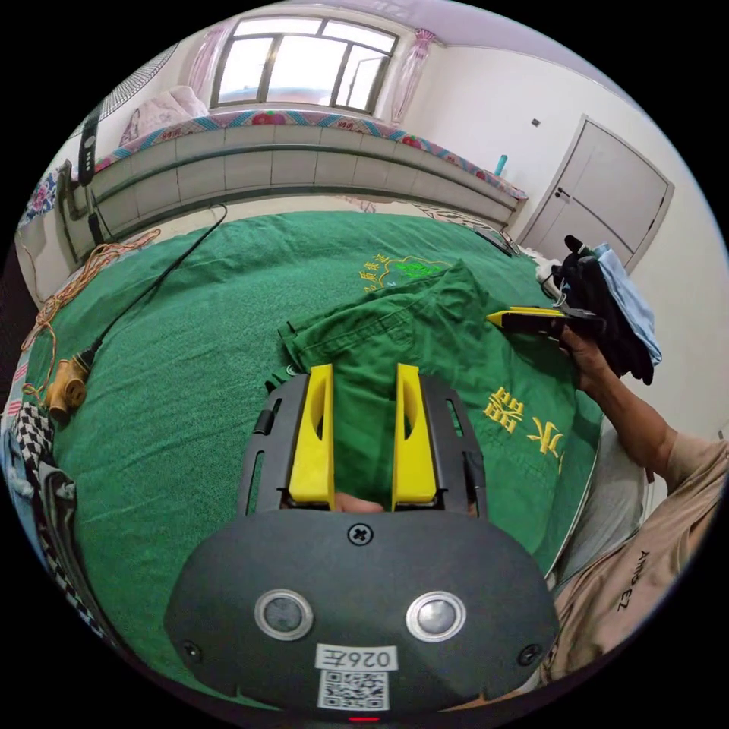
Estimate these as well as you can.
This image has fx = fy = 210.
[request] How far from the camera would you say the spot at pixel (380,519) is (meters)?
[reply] 0.049 m
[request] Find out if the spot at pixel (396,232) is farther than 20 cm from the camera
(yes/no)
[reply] Yes
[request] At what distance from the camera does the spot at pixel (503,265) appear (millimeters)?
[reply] 519 mm
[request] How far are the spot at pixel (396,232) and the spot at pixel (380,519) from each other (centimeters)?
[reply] 50.5 cm
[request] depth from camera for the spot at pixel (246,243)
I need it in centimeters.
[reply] 28.5 cm
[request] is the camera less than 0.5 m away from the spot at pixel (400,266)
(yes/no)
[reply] Yes
